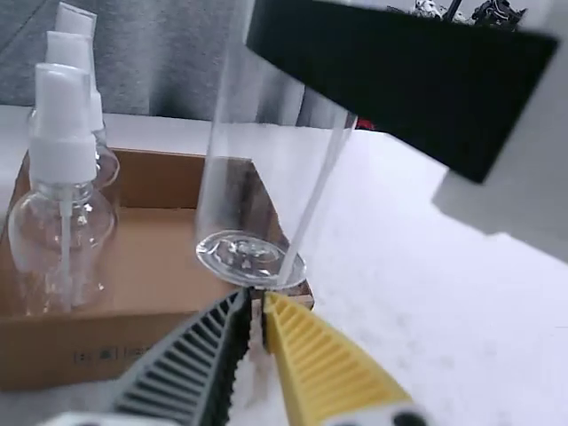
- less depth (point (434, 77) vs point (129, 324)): point (434, 77)
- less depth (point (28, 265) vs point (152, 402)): point (152, 402)
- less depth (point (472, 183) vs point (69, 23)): point (472, 183)
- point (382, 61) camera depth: 68 mm
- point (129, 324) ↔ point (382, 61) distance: 161 mm
